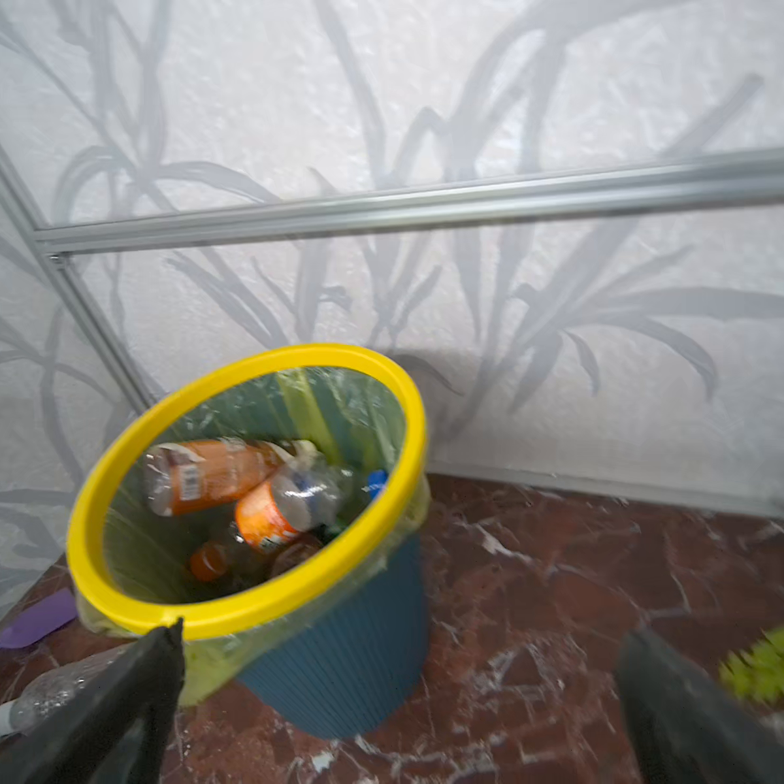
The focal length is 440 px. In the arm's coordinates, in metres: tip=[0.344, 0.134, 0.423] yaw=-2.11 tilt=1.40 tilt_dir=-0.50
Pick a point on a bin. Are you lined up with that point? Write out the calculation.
Bin: pixel (342, 676)
Where the gripper would land if lowered vertically: below the image
Error right in the image: about -0.100 m
Error up in the image: about 0.115 m
Image right, in the arm's axes = (cos(yaw), sin(yaw)) = (cos(-2.11), sin(-2.11)) = (-0.513, -0.858)
Image up, in the arm's axes = (-sin(yaw), cos(yaw)) = (0.858, -0.513)
Move = error right * image right + error up * image up = -0.100 * (-0.513, -0.858) + 0.115 * (0.858, -0.513) = (0.150, 0.027) m
Target = tip + move = (0.344, 0.134) + (0.150, 0.027) = (0.494, 0.161) m
Length of the move = sqrt(0.150^2 + 0.027^2) = 0.152 m
Lined up (within 0.02 m)? 0.152 >= 0.02, so no
